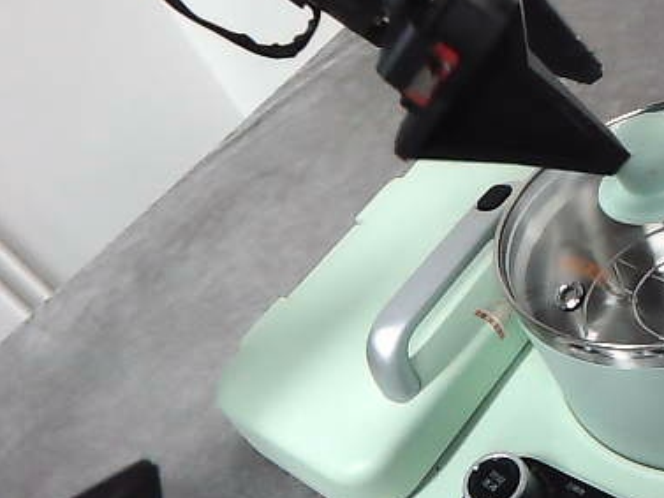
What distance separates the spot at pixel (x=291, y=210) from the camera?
80.1 centimetres
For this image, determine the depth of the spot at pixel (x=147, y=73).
157.7 centimetres
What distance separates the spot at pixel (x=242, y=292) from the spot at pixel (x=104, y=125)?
91.0 centimetres
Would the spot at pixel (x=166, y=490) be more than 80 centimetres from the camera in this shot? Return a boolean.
False
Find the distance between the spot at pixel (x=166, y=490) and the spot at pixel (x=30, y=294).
101.5 centimetres
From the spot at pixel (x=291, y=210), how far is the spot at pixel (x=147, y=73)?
88.2 centimetres
